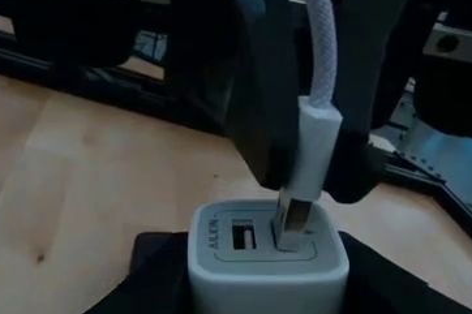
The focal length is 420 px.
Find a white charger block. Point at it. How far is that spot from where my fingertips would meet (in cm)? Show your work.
Where the fingertips would meet: pixel (256, 251), depth ~ 10.9 cm
White charger block: pixel (267, 292), depth ~ 8.0 cm
Ahead = object depth - fingertip depth = 8.0 - 10.9 = -2.9 cm
Right of the fingertips ~ -0.1 cm
Down from the fingertips ~ 0.3 cm
Straight-line distance = sqrt(ahead**2 + right**2 + down**2) = sqrt((-2.9)**2 + (-0.1)**2 + 0.3**2) = 2.9 cm
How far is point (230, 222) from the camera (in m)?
0.094
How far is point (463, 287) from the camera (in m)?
0.416
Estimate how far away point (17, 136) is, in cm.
35.1
